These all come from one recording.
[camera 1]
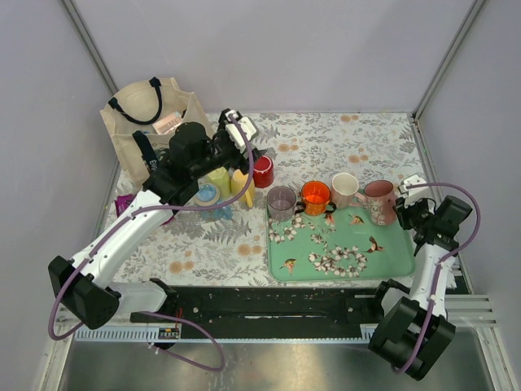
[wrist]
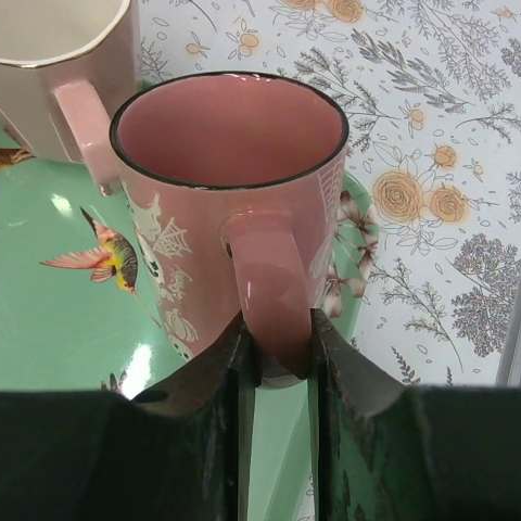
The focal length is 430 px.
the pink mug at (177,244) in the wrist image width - 7.5cm
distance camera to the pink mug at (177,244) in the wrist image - 14.5cm
